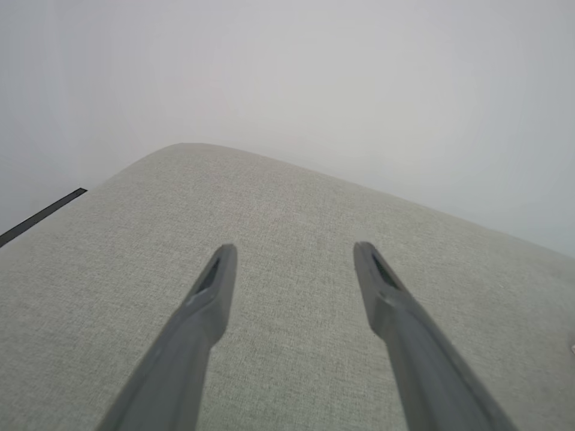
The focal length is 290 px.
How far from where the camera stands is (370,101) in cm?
49.0

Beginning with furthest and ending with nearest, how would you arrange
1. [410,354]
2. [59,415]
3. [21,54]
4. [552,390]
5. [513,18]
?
[21,54] > [513,18] > [552,390] > [59,415] > [410,354]

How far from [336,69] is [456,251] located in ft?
1.110

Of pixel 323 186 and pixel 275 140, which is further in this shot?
pixel 275 140

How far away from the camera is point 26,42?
0.524 m

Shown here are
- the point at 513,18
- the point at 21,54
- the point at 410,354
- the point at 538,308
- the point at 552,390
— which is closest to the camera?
the point at 410,354

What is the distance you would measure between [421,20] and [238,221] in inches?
15.79

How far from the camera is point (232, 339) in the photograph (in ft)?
0.655

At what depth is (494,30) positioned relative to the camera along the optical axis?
399mm

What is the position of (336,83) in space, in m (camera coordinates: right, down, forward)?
(0.083, -0.224, 0.486)

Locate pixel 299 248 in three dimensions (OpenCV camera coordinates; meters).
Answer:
(0.010, 0.031, 0.278)

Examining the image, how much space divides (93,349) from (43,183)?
0.683m

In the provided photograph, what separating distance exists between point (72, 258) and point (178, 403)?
0.224 meters

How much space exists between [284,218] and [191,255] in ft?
0.342

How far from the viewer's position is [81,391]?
0.532ft

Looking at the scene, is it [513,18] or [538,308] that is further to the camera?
[513,18]

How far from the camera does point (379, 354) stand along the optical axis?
206 mm

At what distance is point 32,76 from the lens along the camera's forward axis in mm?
559

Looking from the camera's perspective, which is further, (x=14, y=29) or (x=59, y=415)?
(x=14, y=29)

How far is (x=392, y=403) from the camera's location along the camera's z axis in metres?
0.183

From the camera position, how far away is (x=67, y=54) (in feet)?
1.839

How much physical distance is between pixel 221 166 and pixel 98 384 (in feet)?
0.921

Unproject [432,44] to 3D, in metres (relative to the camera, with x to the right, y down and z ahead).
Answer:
(0.219, -0.261, 0.425)
